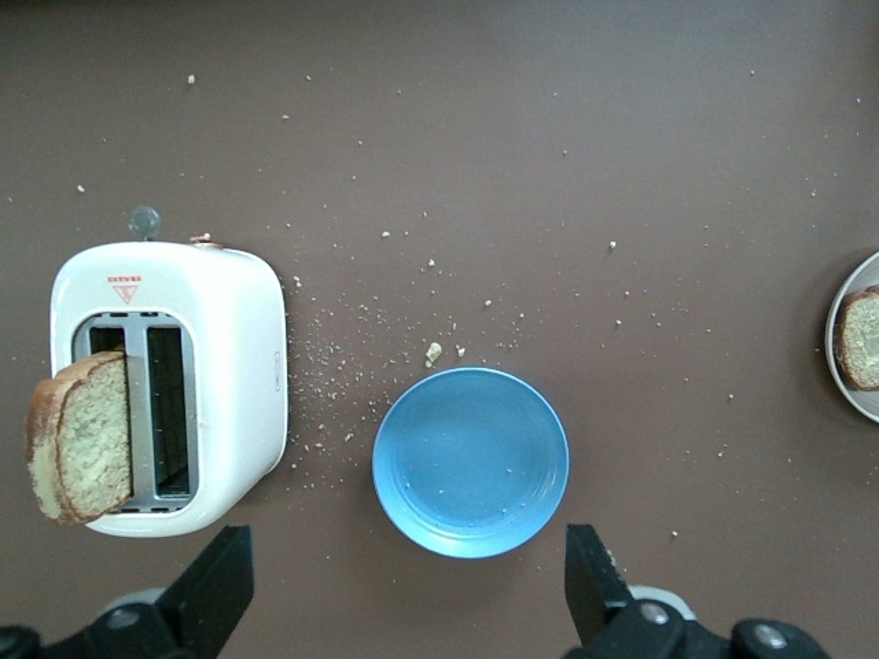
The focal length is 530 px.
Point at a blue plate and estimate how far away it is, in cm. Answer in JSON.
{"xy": [471, 459], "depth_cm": 55.2}
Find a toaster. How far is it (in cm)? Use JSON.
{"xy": [194, 312], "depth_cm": 37.9}
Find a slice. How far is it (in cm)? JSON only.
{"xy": [77, 449], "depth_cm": 34.3}
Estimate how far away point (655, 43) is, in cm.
52.6
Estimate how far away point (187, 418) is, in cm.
38.8
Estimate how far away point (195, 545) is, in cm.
56.0
